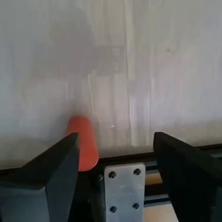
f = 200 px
Query: how much to move the arm left or right and up or down so it lines up with the black frame rail at pixel (x=220, y=153)
Give it in meters. Reply in plain English.
Result: I'd say 0.147 metres to the right and 0.082 metres down.
Query: how far forward must the claw go to be level with the black frame rail at pixel (x=220, y=153)
Give it in meters. Reply in plain English.
Result: 0.120 metres more.
